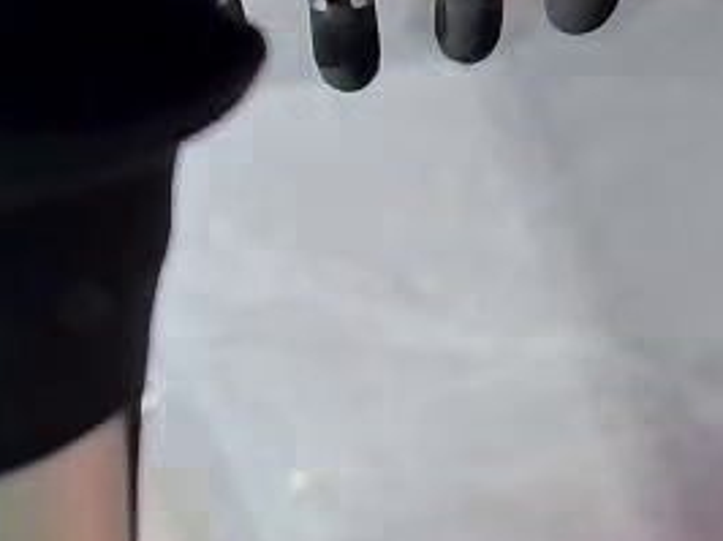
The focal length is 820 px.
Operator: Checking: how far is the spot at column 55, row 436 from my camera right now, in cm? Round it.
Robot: approx. 6 cm
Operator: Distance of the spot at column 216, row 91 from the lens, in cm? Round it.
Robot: approx. 6 cm
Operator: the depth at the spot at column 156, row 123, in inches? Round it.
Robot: approx. 2 in
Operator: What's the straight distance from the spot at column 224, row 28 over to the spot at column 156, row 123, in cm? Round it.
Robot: approx. 1 cm
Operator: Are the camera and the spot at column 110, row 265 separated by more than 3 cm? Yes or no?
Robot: yes
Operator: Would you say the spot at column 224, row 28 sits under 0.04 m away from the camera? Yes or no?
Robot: no
